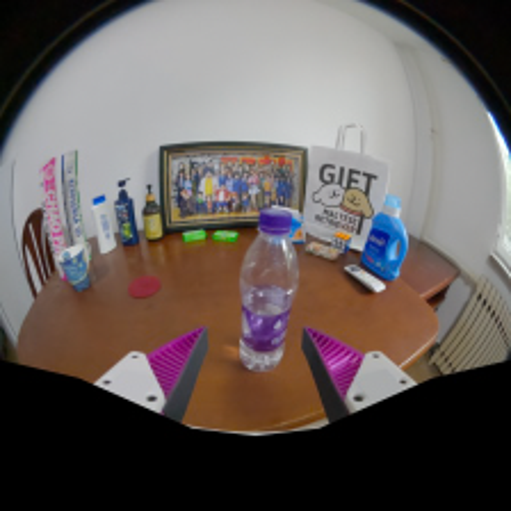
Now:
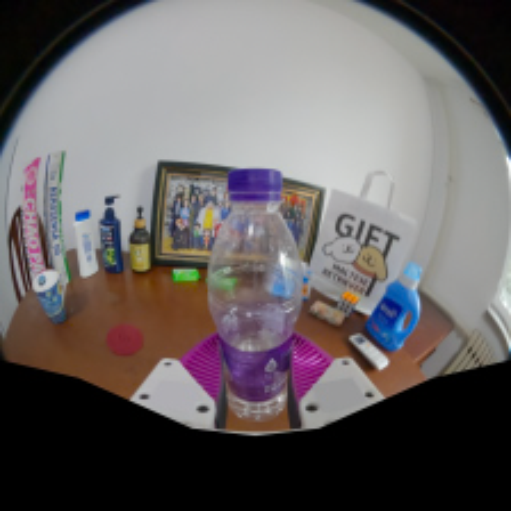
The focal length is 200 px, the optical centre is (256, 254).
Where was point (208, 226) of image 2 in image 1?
[209, 193]
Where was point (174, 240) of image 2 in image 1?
[181, 209]
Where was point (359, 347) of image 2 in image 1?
[353, 274]
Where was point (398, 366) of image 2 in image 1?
[396, 292]
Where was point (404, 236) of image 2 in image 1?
[381, 174]
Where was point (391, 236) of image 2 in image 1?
[369, 176]
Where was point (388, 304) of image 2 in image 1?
[377, 234]
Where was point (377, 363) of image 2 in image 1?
[374, 286]
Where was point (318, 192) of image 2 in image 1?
[302, 152]
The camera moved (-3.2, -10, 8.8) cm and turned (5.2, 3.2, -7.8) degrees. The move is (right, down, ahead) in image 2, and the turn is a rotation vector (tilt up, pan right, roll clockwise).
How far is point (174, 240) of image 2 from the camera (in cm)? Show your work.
In image 1: (181, 209)
Lens distortion: too large to triangulate
Depth by eye ≈ 61.8 cm
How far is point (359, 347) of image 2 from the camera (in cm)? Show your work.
In image 1: (353, 274)
Lens distortion: too large to triangulate
Depth by eye ≈ 41.0 cm
